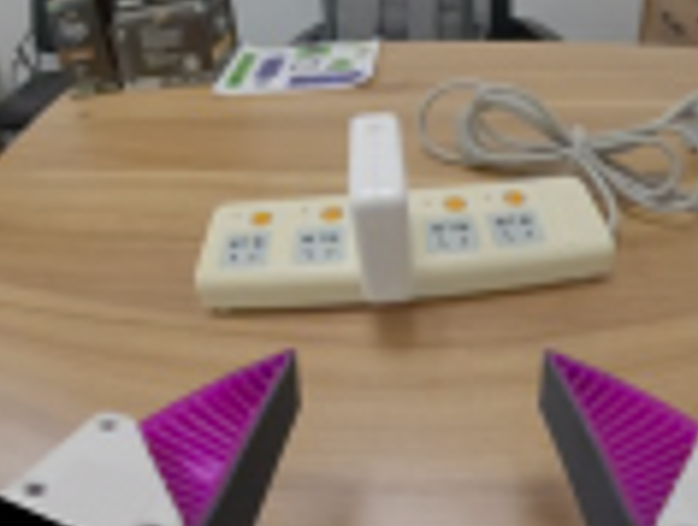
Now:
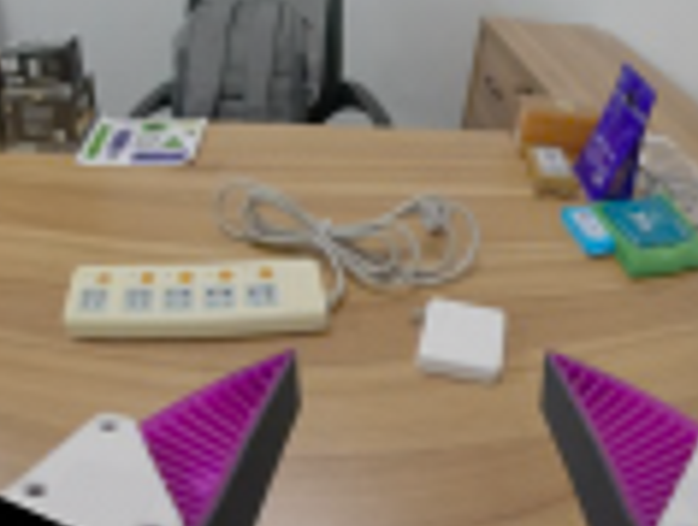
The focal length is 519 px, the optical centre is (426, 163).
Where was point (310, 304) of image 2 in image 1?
[590, 236]
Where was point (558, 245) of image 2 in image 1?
out of view
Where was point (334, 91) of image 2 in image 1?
[506, 27]
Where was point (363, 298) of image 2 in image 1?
[638, 231]
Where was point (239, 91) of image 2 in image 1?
[402, 28]
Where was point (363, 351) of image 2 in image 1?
[658, 302]
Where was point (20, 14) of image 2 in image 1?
out of view
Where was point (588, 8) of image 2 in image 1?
out of view
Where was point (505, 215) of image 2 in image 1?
out of view
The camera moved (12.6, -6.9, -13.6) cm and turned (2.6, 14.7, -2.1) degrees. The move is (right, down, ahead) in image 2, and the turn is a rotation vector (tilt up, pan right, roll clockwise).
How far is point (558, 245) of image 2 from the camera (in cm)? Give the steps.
In image 1: out of view, so can't triangulate
Depth ~ 65.1 cm
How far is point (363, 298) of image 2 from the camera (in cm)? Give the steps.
In image 1: (638, 231)
Lens distortion: too large to triangulate
Depth ~ 52.9 cm
